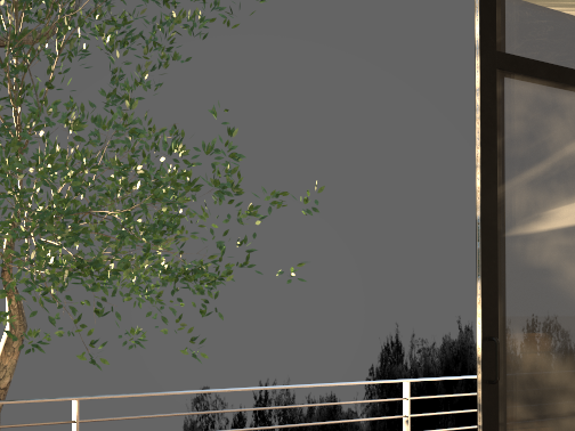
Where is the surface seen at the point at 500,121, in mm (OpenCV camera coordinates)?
(785, -345, 3699)

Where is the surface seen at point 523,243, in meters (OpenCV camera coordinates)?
(0.88, 0.10, 3.72)

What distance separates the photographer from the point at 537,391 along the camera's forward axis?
12.2 feet

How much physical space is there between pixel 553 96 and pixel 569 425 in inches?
50.3

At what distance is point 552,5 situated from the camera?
3.92 m

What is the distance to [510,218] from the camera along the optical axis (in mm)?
3692

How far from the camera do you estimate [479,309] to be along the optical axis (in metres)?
3.57

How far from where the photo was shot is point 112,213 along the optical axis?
7159 mm

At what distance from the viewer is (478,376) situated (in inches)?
140

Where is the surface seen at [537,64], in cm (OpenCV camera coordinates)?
(96, -57, 383)

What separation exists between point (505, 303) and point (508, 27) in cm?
103

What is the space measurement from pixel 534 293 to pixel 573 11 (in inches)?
45.0

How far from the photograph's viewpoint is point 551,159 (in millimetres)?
3850

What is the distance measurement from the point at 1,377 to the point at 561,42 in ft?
20.5

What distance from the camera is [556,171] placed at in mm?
3859

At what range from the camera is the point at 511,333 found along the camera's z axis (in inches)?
144

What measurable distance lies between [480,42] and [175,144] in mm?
3833
